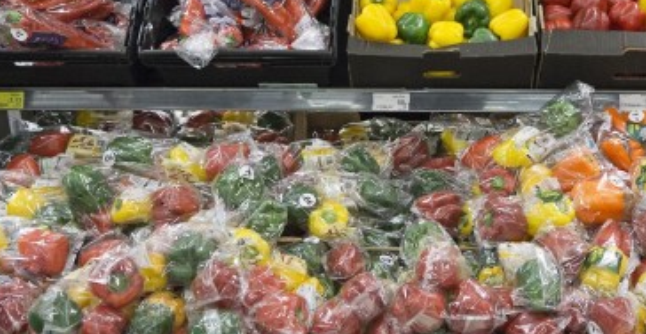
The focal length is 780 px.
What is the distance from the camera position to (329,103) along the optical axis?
2.21 m

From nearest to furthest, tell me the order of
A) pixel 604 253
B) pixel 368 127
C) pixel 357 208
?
1. pixel 604 253
2. pixel 357 208
3. pixel 368 127

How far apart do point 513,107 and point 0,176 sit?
149 centimetres

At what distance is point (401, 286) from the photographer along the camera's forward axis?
1753mm

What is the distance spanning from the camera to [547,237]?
6.03ft

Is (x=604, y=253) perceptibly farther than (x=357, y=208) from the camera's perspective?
No

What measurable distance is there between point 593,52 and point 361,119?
967 millimetres

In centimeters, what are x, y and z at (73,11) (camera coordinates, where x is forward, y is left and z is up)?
(251, 74, 47)

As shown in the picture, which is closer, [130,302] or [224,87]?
[130,302]

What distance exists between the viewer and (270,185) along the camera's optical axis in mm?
2186

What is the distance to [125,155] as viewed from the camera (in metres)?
2.32

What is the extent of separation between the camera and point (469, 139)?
240 cm

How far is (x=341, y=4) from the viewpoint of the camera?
2.69 meters

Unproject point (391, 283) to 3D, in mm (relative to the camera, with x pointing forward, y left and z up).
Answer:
(1825, -161, -273)

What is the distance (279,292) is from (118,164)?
775 mm

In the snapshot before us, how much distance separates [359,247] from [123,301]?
0.56 m

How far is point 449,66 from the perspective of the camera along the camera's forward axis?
216 centimetres

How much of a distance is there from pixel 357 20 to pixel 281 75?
0.30 meters

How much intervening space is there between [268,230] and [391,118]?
953 mm

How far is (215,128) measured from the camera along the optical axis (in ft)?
8.63

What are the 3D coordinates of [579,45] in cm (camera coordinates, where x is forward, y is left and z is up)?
(210, -70, 34)

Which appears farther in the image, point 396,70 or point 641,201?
point 396,70

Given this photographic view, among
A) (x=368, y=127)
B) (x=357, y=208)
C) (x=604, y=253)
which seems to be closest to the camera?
(x=604, y=253)
